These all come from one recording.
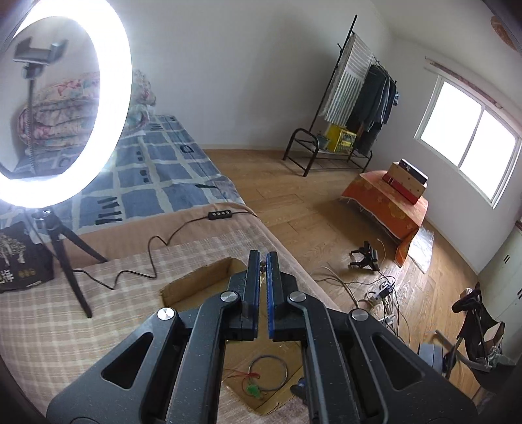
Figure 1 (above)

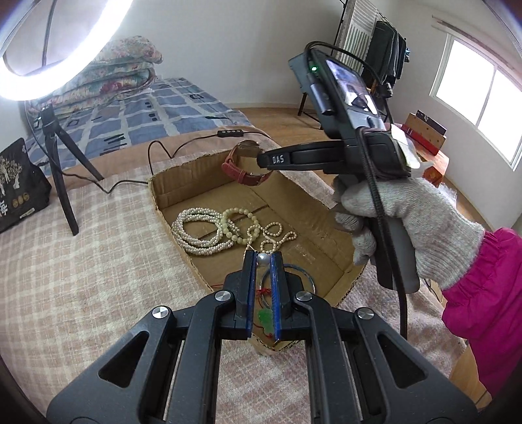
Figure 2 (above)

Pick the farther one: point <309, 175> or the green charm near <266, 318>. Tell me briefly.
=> Point <309, 175>, I'd say.
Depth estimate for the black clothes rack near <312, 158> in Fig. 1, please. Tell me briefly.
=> Close to 5.6 feet.
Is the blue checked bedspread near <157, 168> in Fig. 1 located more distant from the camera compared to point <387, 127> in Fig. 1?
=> Nope.
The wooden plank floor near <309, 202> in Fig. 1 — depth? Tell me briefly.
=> Depth: 4.7 feet.
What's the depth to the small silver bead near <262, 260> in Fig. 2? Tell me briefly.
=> Somewhere near 0.4 feet.
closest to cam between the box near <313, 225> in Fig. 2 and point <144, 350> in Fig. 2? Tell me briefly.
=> point <144, 350> in Fig. 2
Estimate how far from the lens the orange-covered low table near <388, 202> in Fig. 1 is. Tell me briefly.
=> Maybe 4.3 feet.
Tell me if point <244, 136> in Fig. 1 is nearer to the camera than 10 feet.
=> Yep.
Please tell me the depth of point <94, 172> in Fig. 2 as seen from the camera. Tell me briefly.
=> The camera is 0.9 feet from point <94, 172> in Fig. 2.
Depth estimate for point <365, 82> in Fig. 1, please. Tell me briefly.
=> Around 5.3 feet.
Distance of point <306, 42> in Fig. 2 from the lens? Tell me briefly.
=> Maybe 4.6 feet.
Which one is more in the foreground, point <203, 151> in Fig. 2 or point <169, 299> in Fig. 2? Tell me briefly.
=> Point <169, 299> in Fig. 2 is closest.
